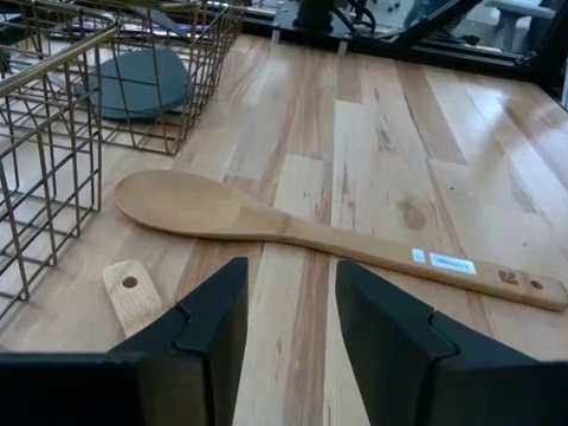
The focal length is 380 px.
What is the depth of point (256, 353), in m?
0.208
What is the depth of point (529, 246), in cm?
30.3
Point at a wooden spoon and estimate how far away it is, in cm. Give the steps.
Location: (179, 202)
Edges: (115, 189), (559, 280)
Span in the image = √((559 − 115)² + (280 − 189)²) = 453 px
Actual span ≈ 32.4 cm
Depth = focal length × actual span ÷ span in the image = 380 × 32.4 ÷ 453 = 27.2 cm
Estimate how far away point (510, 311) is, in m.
0.251
